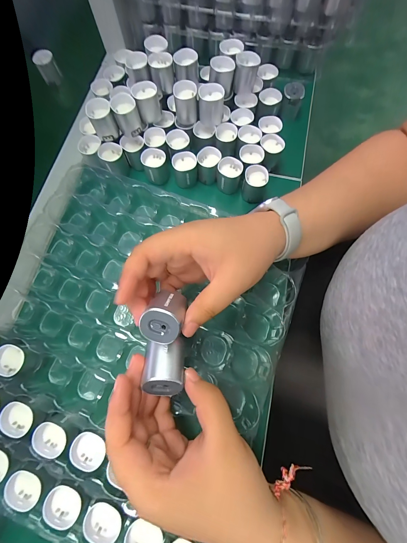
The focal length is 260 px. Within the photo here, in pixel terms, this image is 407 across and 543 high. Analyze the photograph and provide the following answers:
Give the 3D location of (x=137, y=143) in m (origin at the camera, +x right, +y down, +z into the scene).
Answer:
(-0.087, -0.167, 0.334)

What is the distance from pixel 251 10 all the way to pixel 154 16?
0.14 m

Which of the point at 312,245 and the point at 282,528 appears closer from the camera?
the point at 282,528

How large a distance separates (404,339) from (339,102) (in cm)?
162.4

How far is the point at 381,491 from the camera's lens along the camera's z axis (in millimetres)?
154

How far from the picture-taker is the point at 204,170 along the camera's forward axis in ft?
1.04

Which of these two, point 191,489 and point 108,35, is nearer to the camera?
point 191,489

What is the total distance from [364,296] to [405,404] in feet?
0.22

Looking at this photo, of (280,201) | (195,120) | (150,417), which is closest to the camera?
(150,417)

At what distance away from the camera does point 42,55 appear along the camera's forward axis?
1.292ft

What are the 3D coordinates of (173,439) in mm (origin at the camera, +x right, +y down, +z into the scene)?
(-24, 133, 202)

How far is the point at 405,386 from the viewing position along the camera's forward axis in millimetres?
152

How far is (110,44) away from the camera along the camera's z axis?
0.40 m

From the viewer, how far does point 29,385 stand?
0.791 ft

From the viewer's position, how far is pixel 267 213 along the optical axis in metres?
0.22

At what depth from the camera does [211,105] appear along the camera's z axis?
302 mm

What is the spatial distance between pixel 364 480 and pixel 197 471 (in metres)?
0.11

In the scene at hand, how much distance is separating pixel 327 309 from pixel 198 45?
0.44m

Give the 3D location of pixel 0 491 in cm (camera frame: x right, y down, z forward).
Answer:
(-17.1, 18.5, 21.5)

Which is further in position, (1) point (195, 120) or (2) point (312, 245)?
(1) point (195, 120)

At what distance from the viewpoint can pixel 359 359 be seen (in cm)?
17.6

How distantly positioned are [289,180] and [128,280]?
269 millimetres

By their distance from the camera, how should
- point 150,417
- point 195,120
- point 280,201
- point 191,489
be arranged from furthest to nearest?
point 195,120, point 280,201, point 150,417, point 191,489
